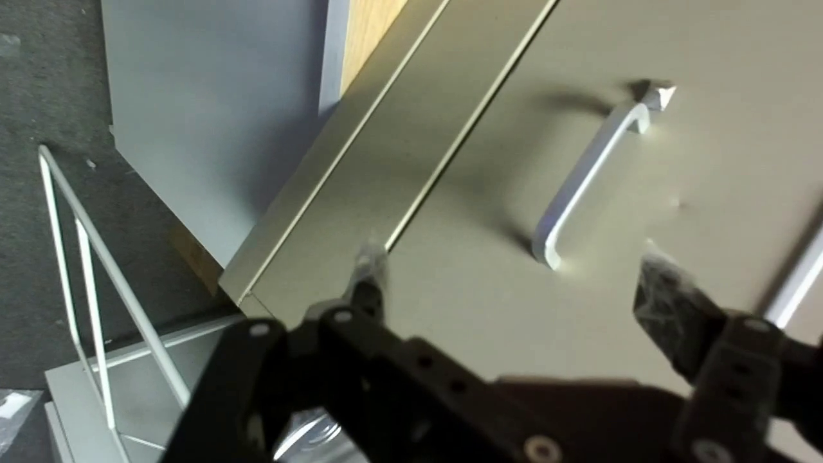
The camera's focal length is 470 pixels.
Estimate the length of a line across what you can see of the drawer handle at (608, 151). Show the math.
Real size ~ 12.1 cm
Edge pixels: (537, 259), (656, 81)
Size in pixels = sqrt((656 - 537)**2 + (259 - 81)**2) = 214 px
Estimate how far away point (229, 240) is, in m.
0.631
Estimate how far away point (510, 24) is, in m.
0.332
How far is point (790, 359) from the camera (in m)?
0.110
